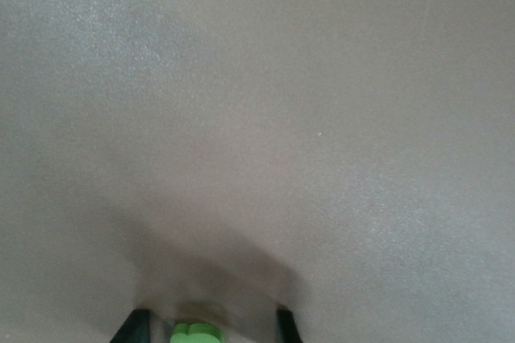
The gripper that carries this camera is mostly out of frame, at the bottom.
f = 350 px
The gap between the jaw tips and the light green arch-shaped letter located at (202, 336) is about 2 centimetres.
